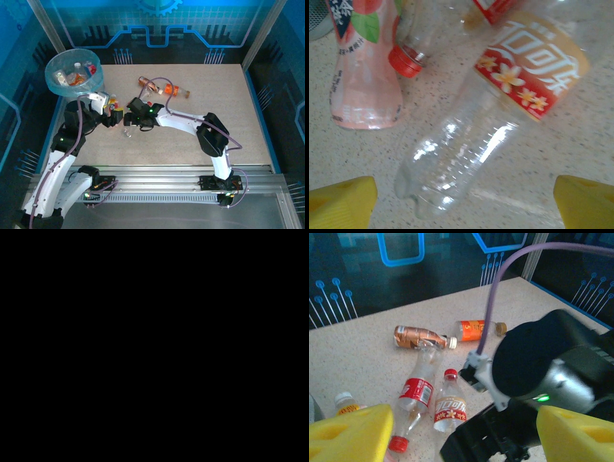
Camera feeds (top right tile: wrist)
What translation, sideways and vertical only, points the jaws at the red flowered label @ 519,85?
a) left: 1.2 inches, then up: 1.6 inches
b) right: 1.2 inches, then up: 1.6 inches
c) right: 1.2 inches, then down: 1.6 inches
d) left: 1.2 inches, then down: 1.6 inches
b) right: 1.2 inches, then up: 1.6 inches
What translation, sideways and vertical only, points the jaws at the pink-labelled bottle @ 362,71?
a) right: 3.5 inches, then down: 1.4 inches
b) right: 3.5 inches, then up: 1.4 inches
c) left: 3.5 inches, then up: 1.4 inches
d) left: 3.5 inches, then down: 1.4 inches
c) left: 3.5 inches, then up: 1.4 inches
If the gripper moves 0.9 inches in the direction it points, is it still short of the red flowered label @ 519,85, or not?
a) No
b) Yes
b) Yes
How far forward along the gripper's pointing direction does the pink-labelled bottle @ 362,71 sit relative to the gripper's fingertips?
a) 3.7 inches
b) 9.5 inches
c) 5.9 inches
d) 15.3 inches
a) 3.7 inches
